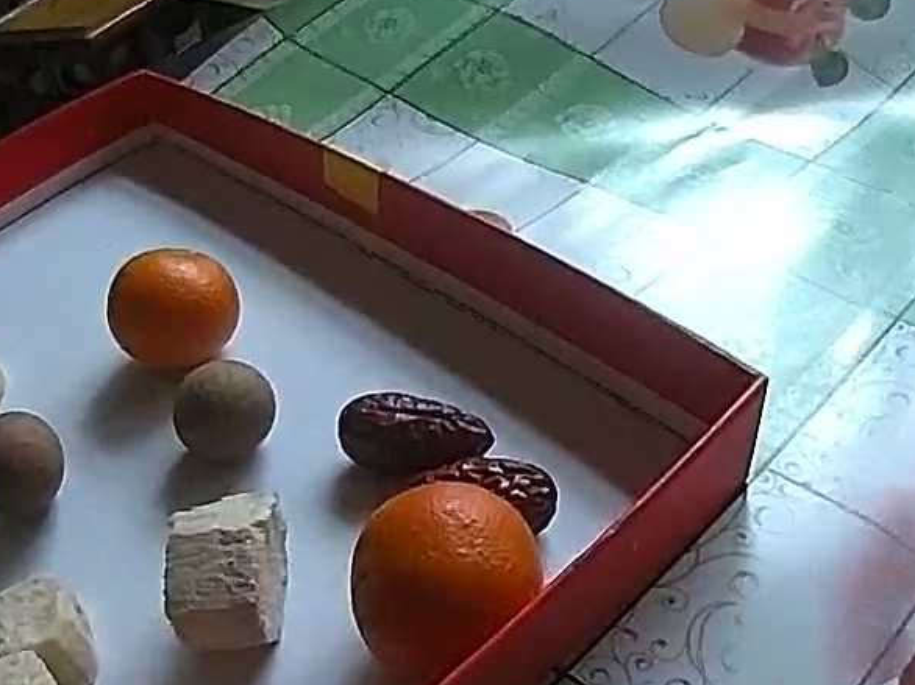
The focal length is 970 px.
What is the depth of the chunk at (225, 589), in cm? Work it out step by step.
Physical span ≈ 2.8 cm
Edges: (225, 496), (225, 649)
Span in pixels = 649 - 496 = 153 px
Depth = focal length × physical span / span in pixels = 970 × 2.8 / 153 = 17.8 cm
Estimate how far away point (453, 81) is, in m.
0.333
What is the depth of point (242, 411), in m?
0.201
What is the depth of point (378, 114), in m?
0.328
